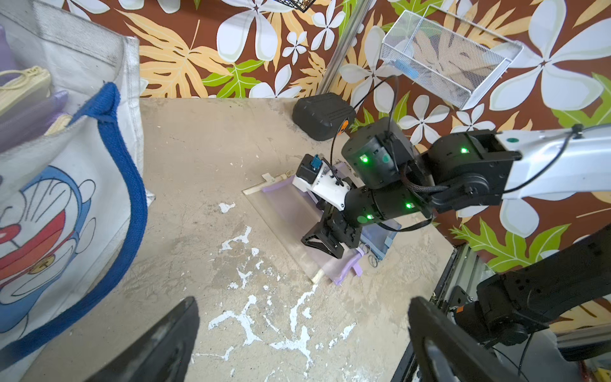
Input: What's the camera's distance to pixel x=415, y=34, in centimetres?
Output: 63.9 cm
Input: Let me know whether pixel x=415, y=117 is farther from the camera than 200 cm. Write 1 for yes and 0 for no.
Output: 0
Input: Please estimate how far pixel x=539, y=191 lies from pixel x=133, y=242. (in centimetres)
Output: 43.2 cm
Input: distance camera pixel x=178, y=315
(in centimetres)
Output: 8.1 cm
